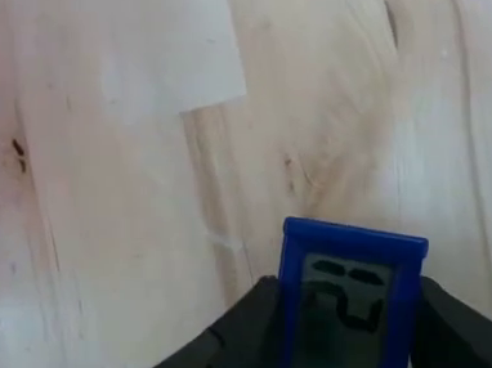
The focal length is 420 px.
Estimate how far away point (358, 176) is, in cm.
10.8
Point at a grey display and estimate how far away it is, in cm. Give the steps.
Pixel: (347, 332)
Edge pixels: (293, 346), (379, 359)
Span in pixels = √((379 - 293)² + (359 - 346)²) = 87 px
Physical span ≈ 1.9 cm
Depth = focal length × physical span / span in pixels = 420 × 1.9 / 87 = 9.2 cm
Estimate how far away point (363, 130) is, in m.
0.108
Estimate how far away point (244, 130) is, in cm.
11.3
